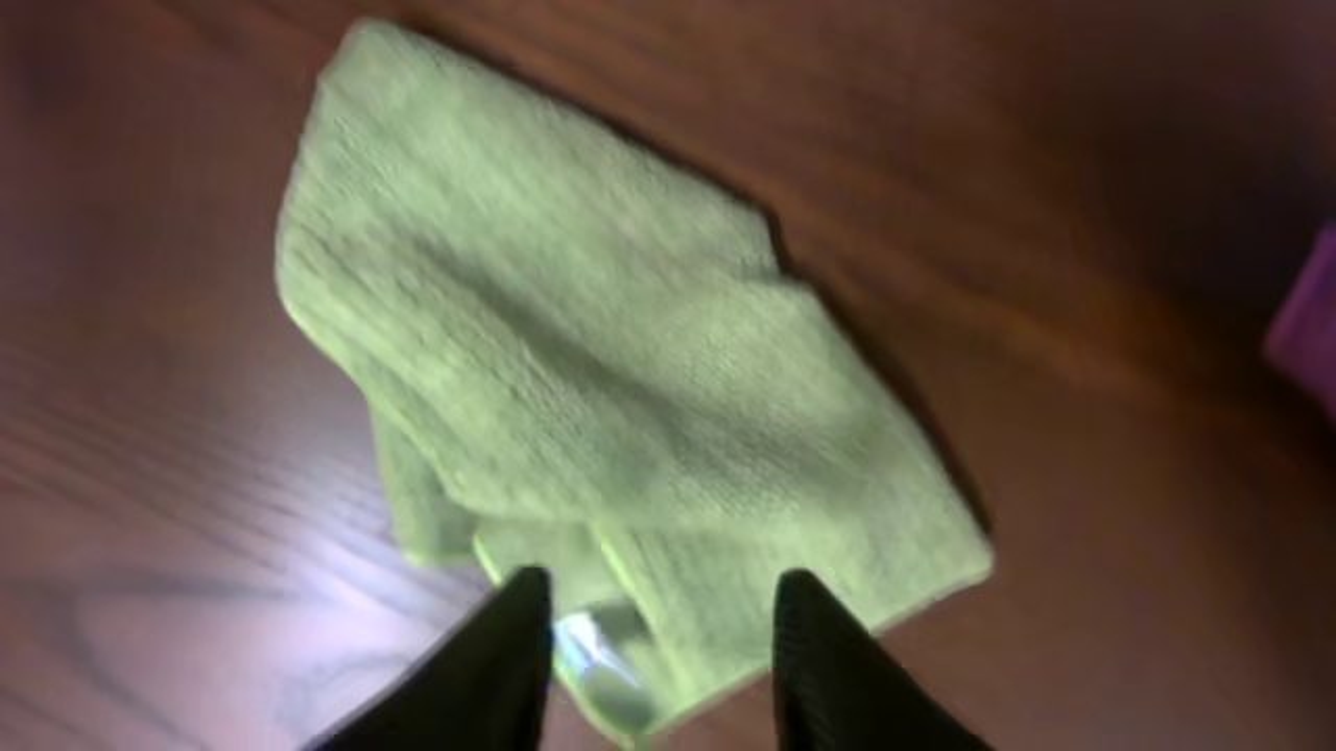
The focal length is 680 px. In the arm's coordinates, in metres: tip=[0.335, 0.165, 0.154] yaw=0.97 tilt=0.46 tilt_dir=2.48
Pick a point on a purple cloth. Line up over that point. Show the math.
Purple cloth: at (1301, 341)
Where the gripper would land: (649, 487)
Error right in the picture ≈ 0.210 m
Error up in the picture ≈ 0.051 m
Picture right, in the arm's axes = (cos(yaw), sin(yaw)) = (cos(0.97), sin(0.97)) = (0.565, 0.825)
Picture up, in the arm's axes = (-sin(yaw), cos(yaw)) = (-0.825, 0.565)
Move = error right × picture right + error up × picture up = 0.210 × (0.565, 0.825) + 0.051 × (-0.825, 0.565) = (0.077, 0.202) m
Goal = tip + move = (0.335, 0.165) + (0.077, 0.202) = (0.412, 0.367) m
Length of the move = √(0.077² + 0.202²) = 0.216 m
Lined up to begin with (within 0.02 m)? 0.216 ≥ 0.02, so no
